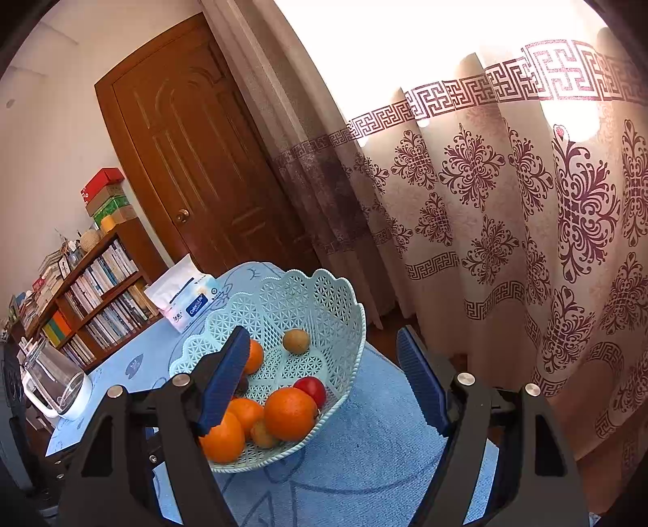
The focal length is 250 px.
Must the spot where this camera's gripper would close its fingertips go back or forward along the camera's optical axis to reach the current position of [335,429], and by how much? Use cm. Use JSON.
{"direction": "forward", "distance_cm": 2.9}

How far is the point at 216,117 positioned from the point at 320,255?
3.051 ft

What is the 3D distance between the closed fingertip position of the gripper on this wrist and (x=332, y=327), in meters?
0.109

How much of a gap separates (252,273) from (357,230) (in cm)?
56.5

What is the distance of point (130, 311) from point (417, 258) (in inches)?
58.30

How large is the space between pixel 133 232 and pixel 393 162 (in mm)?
1266

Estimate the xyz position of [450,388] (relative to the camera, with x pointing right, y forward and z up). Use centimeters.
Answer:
(4.2, 6.7, -4.0)

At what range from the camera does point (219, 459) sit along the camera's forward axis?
4.70 inches

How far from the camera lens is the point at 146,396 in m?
0.061

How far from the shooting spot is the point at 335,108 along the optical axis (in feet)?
2.349

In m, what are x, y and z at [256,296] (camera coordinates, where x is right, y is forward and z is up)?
(-0.078, 0.292, -0.037)

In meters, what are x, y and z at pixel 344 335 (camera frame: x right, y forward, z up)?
(0.020, 0.212, -0.061)

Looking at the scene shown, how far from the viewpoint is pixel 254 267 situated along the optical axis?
0.518m

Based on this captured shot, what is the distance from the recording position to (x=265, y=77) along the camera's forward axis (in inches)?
27.45

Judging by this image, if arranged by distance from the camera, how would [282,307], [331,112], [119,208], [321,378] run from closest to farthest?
[321,378]
[282,307]
[331,112]
[119,208]

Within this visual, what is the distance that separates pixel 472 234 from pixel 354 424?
13.69 inches

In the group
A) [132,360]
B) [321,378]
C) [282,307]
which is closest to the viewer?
[321,378]

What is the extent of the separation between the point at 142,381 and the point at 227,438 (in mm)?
323

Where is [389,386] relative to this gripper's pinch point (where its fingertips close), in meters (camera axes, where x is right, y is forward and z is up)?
(0.053, 0.047, -0.059)

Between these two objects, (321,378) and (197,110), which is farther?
(197,110)

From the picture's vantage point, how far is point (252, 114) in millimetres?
904

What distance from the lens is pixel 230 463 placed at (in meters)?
0.121

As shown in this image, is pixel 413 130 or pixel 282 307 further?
pixel 413 130

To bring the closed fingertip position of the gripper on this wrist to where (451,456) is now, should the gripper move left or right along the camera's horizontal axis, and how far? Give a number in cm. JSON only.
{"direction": "right", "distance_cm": 3.0}

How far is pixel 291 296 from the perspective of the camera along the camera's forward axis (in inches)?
11.05

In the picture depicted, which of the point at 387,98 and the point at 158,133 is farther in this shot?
the point at 158,133

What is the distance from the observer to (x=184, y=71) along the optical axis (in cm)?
91.0
